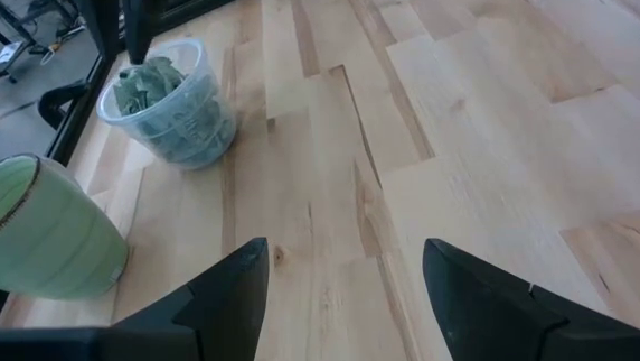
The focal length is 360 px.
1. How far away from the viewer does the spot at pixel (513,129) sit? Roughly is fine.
Approx. 26 centimetres
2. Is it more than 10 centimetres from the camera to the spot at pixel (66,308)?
Yes
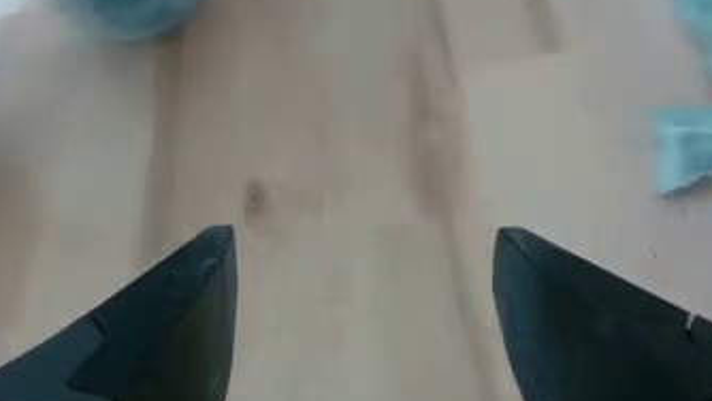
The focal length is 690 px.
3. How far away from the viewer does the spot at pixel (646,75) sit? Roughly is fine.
Approx. 26 centimetres
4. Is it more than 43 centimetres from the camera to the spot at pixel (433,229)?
No
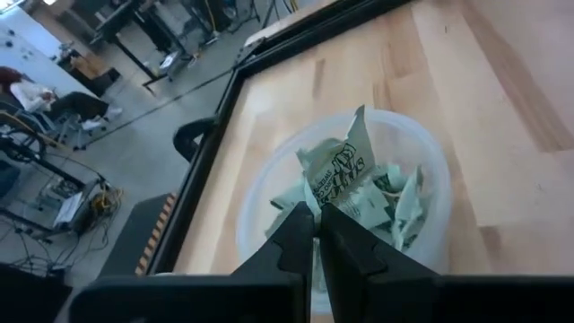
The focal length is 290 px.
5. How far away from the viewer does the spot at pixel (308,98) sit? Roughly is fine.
Approx. 36 centimetres
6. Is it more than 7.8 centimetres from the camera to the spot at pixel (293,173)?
Yes
